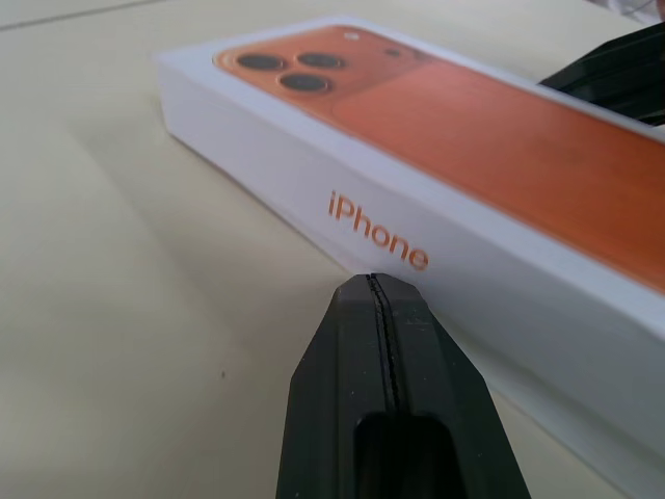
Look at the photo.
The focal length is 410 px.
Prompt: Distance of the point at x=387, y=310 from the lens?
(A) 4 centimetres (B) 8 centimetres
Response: (B)

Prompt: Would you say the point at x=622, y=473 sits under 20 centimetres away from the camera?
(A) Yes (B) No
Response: (A)

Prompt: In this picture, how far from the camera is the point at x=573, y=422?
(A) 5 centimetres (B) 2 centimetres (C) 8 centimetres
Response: (C)

